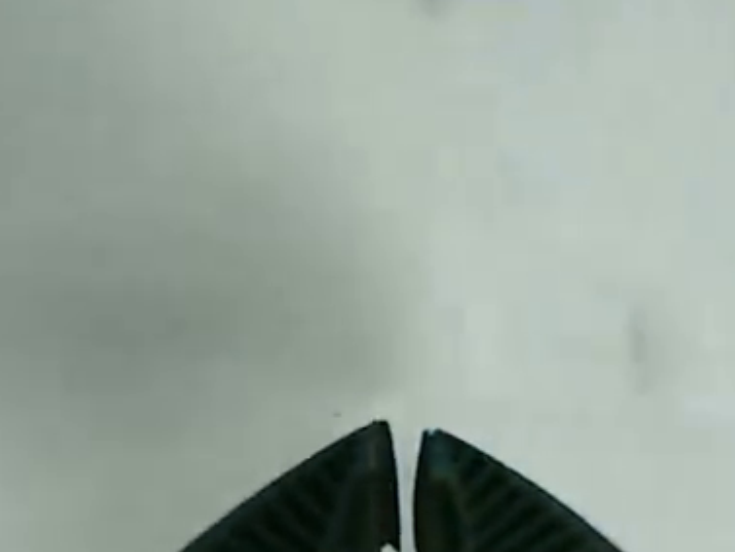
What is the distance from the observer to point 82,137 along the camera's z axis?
0.435 ft

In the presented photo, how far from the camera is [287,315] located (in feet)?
0.46

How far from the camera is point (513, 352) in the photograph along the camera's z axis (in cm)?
13.9

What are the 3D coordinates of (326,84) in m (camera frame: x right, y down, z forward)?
(-0.006, -0.027, 0.126)

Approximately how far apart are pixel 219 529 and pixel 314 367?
1.65 inches

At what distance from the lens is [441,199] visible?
13.0 centimetres

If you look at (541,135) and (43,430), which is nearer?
(541,135)

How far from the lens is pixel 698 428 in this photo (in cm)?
14.1

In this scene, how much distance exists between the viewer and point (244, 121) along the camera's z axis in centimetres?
12.9

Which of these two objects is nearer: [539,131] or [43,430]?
[539,131]

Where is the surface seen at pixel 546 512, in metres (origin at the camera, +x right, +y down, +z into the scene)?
(0.022, 0.029, 0.107)

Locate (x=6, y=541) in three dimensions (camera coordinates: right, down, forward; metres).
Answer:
(-0.065, 0.048, 0.163)

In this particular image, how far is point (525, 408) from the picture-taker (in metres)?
0.14

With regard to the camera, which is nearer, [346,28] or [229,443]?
[346,28]

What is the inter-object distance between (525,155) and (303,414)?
56 mm

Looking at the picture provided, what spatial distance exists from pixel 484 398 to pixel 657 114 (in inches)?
2.03

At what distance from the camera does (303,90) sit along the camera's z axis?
0.415ft

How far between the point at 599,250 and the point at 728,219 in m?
0.02

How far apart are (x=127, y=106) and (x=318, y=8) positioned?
31mm

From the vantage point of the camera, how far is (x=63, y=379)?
149 mm
